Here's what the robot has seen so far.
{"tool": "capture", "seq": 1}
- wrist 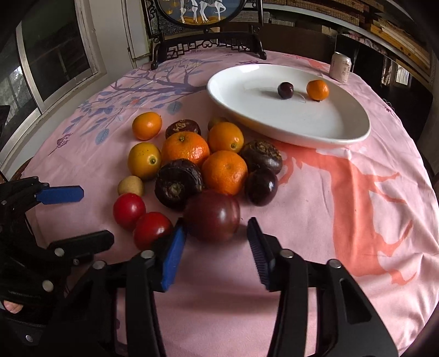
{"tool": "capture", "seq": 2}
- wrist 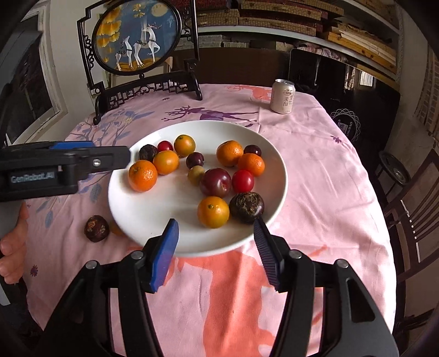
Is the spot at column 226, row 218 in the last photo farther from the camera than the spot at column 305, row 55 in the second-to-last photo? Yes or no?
no
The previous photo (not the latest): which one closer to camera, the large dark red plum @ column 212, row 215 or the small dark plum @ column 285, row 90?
large dark red plum
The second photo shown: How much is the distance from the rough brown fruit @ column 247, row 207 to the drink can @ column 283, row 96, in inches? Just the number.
13.5
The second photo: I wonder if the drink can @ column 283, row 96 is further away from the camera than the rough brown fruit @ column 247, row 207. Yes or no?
yes
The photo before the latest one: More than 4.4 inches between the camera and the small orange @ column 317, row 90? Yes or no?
yes
